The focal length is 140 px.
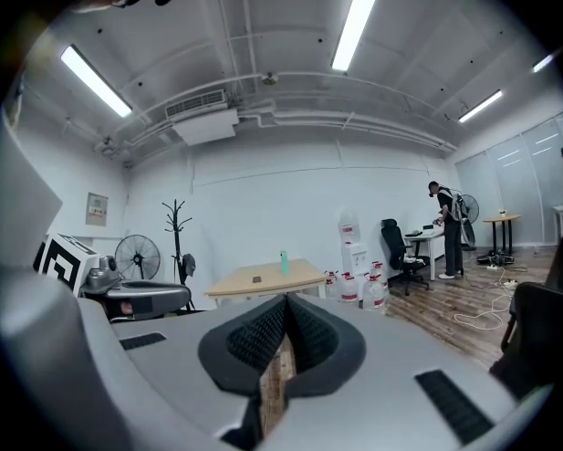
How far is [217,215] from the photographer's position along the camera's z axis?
226.9 centimetres

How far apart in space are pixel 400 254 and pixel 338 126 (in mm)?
2613

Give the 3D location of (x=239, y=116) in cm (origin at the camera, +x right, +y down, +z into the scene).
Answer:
(-67.3, -174.4, 183.5)

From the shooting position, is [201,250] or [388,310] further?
[201,250]

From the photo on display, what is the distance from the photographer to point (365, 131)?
261.5 centimetres

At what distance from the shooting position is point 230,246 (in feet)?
7.28

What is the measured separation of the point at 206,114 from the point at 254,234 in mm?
2069

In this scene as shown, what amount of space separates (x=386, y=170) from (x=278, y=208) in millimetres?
2539

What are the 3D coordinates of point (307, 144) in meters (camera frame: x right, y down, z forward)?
(0.499, -1.588, 2.472)

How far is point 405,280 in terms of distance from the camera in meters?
2.07

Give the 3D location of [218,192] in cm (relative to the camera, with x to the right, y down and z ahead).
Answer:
(-112.0, -59.3, 231.1)

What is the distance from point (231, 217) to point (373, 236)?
2.60 m

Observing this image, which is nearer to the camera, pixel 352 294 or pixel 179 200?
pixel 352 294

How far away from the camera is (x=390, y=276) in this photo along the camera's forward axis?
2256 mm

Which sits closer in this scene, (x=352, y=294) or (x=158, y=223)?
(x=352, y=294)

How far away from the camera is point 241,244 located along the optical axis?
2227mm

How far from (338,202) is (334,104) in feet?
7.12

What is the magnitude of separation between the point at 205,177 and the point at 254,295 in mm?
2266

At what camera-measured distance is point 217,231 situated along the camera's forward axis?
2.24 metres

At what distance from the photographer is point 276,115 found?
71.35 inches

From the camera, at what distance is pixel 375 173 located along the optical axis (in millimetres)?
2473
